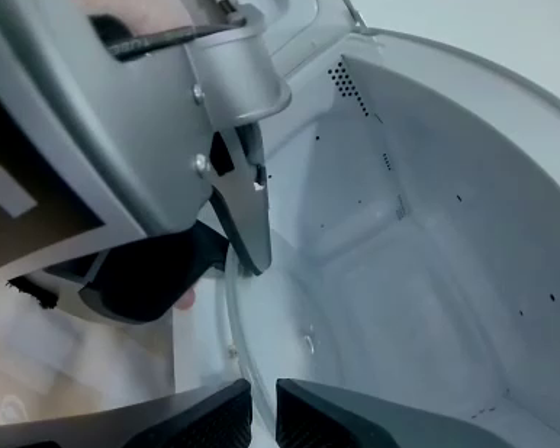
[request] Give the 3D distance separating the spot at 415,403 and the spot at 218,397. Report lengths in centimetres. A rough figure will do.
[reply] 28 cm
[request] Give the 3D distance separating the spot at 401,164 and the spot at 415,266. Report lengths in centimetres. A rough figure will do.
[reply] 15 cm
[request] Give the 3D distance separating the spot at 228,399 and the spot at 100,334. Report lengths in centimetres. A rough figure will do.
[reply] 11 cm
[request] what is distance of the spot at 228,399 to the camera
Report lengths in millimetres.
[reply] 58 mm
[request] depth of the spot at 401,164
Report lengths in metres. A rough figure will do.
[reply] 0.23 m
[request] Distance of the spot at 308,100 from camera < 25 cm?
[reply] Yep
